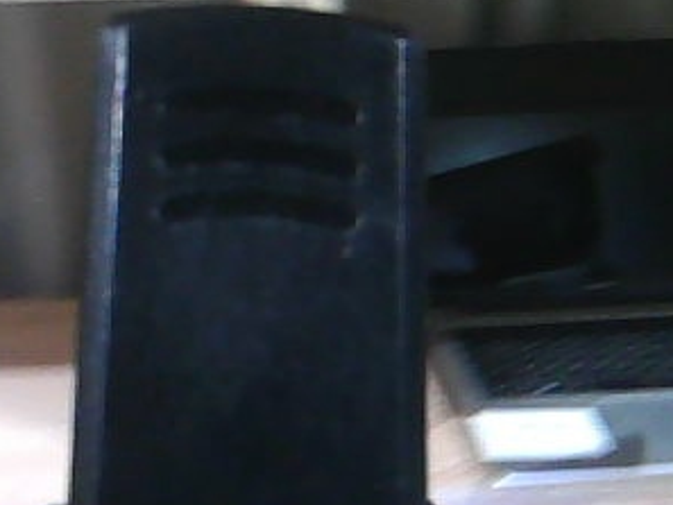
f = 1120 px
- distance camera the spot at (472, 30)
- Close to 0.909 m.
- What's the extra depth of the spot at (524, 32) beyond the spot at (180, 458)?
- By about 0.820 m.
- Which of the spot at (624, 478) and the spot at (329, 315) is at the greater distance from the camera?
- I'd go with the spot at (624, 478).
- Quick one: depth of the spot at (404, 474)?
- Its depth is about 0.101 m.
- Distance of the spot at (329, 315) relative to the spot at (404, 474)?
- Around 0.016 m.
- Report the point-to-point distance between the spot at (524, 32) and the spot at (180, 458).
- The distance is about 0.858 m.
- Depth of the spot at (239, 488) from the viewer?
- 0.098 m from the camera.
